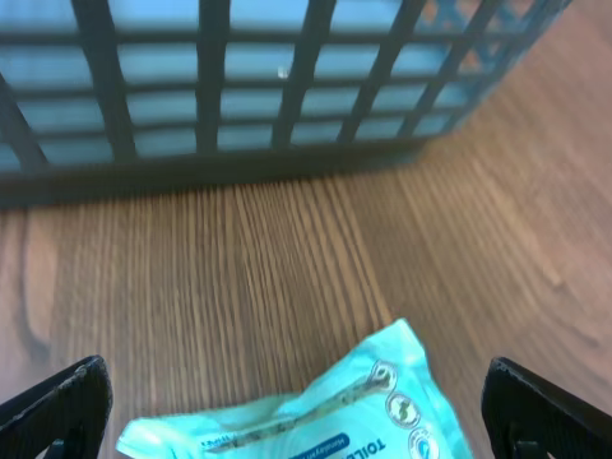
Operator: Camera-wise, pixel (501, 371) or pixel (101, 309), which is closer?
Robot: Looking at pixel (501, 371) and pixel (101, 309), what sits nearer the lens is pixel (501, 371).
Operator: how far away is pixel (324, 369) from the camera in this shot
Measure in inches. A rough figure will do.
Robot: Along the camera's viewing axis, pixel (324, 369) is 8 inches out.
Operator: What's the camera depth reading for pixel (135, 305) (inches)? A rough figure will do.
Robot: The range from the camera to pixel (135, 305) is 8 inches.
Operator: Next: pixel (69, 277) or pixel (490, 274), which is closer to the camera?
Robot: Of the two, pixel (69, 277) and pixel (490, 274), the one nearest the camera is pixel (69, 277).
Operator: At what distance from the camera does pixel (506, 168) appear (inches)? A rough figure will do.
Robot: Measured from the camera, pixel (506, 168) is 12 inches away.
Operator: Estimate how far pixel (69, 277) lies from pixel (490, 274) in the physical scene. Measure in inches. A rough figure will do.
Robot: Measured point to point, pixel (490, 274) and pixel (69, 277) are 9 inches apart.
